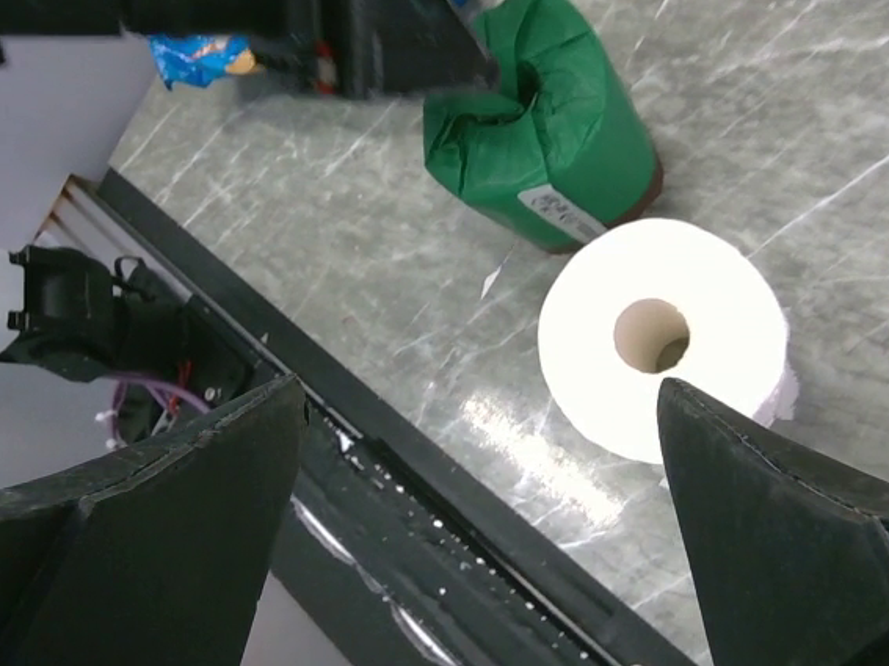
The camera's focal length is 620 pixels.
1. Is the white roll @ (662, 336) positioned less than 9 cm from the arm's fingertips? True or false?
False
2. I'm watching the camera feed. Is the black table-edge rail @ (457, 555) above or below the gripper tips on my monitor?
Below
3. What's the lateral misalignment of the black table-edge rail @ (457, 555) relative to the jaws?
2.4 cm left
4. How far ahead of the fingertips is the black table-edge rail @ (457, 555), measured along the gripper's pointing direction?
5.7 cm
